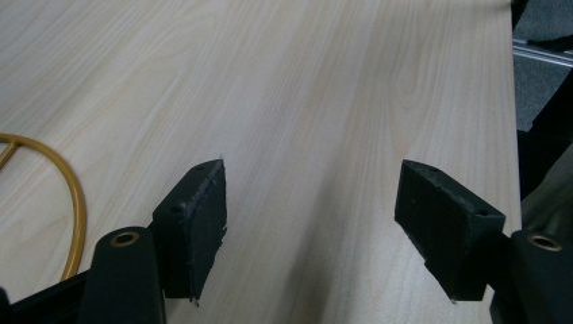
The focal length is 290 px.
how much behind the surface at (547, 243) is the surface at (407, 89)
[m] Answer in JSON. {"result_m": 0.139}
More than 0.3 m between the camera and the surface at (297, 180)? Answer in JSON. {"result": false}
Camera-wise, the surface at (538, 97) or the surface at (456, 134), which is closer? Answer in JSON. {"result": "surface at (456, 134)"}
